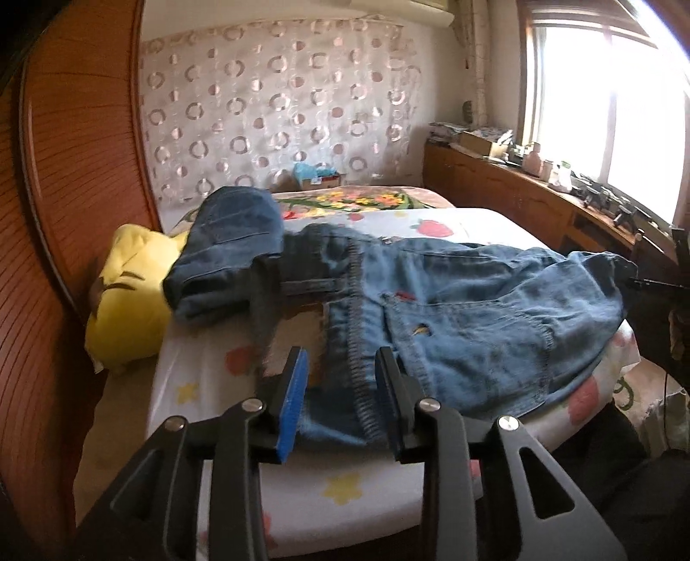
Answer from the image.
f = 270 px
How far is it from the spot at pixel 510,210 over to the spot at pixel 128,353, in cm?
Answer: Looks like 192.4cm.
Where in the image do you see a strawberry-print cover, and how far from the camera (in cm)? Don't guess: give "unknown" if it isn't shown.
Answer: 207,389, 20.4cm
Quick one: depth of the spot at pixel 478,288, in cm?
Answer: Estimated at 27.3cm.
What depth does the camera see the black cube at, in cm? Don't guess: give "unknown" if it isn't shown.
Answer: unknown
Tell me if the yellow pillow is nearer to the camera than 80cm. Don't guess: give "unknown" if it isn't shown.
Answer: Yes
